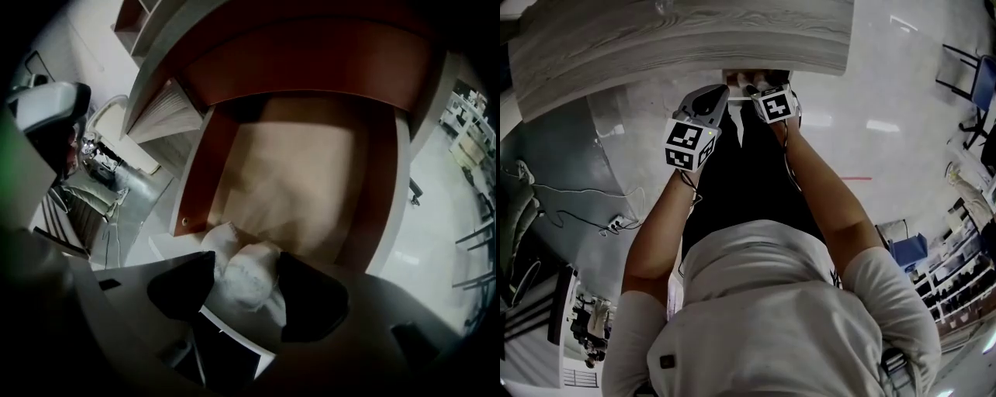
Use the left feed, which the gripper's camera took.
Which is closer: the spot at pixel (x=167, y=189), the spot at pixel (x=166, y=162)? The spot at pixel (x=166, y=162)
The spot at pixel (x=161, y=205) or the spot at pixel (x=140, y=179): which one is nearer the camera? The spot at pixel (x=161, y=205)
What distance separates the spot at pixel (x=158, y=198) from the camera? About 0.681 m
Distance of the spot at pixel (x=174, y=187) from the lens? About 0.745 m
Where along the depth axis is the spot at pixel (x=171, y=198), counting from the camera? About 0.741 m
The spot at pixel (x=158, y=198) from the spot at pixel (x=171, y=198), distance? About 0.086 m
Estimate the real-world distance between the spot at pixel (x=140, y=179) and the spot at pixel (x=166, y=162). About 0.782 m
